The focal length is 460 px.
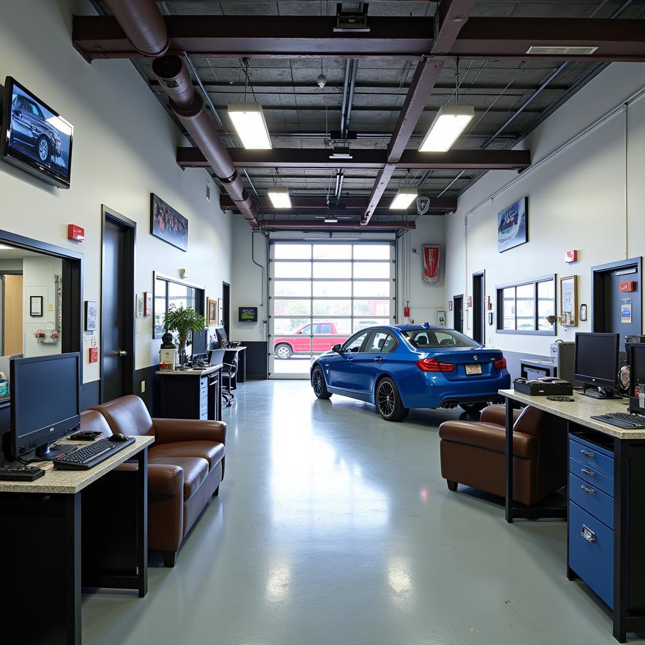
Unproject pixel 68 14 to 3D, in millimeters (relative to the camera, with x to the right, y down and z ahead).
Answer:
(-2100, -2547, 3797)

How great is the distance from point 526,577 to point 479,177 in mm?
8926

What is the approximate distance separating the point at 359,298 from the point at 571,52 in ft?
28.7

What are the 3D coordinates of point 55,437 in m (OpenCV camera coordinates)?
(-1.26, 0.54, 2.17)

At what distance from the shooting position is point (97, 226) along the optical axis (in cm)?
433

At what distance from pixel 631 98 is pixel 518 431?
3963 millimetres

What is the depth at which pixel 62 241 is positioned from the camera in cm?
367

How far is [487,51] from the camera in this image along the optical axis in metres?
4.13

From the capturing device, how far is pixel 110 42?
388 centimetres

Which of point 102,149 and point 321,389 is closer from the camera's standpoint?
point 102,149

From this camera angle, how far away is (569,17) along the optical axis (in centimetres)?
422

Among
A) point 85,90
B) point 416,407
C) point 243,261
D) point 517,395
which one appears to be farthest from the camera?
point 243,261

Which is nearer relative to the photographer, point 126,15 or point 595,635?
point 595,635

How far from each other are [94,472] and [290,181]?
29.9 ft

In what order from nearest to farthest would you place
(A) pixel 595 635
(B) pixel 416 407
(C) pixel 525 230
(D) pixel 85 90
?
(A) pixel 595 635
(D) pixel 85 90
(B) pixel 416 407
(C) pixel 525 230

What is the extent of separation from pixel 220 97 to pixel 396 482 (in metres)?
5.52

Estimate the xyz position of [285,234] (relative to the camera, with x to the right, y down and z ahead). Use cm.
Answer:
(-101, -244, 1265)

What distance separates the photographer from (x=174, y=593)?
2.39 metres

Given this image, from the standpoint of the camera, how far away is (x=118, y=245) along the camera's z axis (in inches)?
199

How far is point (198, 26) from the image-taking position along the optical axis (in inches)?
153

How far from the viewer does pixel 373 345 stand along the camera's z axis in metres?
7.20

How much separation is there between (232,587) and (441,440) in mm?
2081

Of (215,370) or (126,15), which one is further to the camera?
(215,370)
